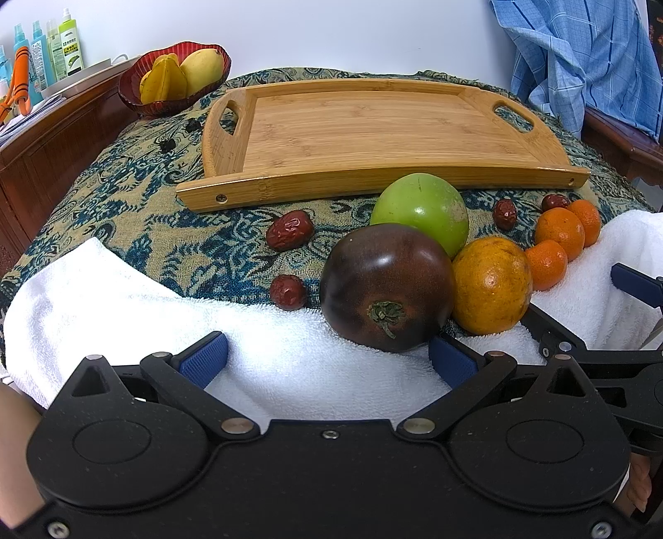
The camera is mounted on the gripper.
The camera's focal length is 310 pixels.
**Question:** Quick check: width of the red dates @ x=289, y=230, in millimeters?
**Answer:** 21 mm

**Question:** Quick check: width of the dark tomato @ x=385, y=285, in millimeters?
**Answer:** 61 mm

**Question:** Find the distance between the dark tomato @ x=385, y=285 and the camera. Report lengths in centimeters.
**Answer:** 12.6 cm

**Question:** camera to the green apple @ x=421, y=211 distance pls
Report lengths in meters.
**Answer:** 0.153 m

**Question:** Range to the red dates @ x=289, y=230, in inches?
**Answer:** 7.2 in

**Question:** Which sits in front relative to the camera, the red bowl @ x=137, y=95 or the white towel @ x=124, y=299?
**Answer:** the white towel

